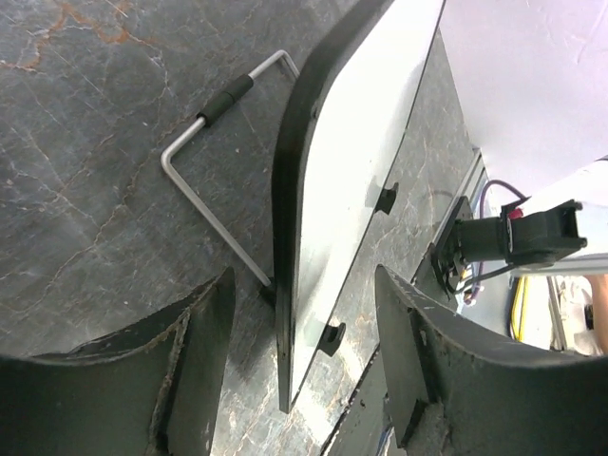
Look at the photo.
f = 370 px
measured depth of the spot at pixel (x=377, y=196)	12in
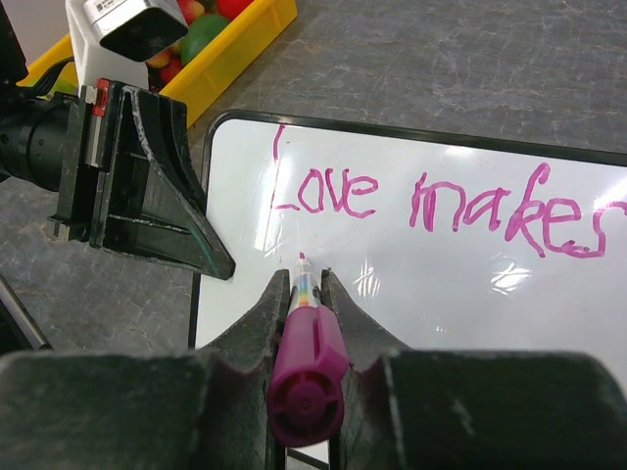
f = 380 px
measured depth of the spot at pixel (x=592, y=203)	7in
